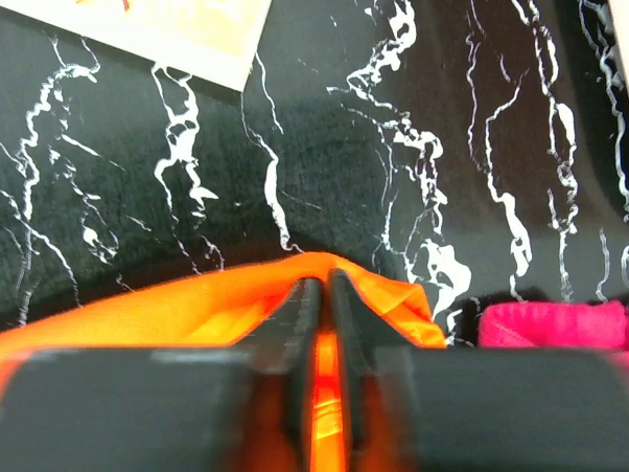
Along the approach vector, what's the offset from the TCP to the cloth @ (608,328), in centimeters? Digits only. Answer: 2.0
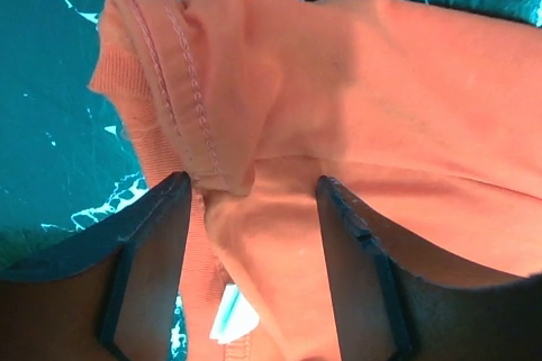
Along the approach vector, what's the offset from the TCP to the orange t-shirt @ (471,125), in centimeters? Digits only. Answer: 0.8
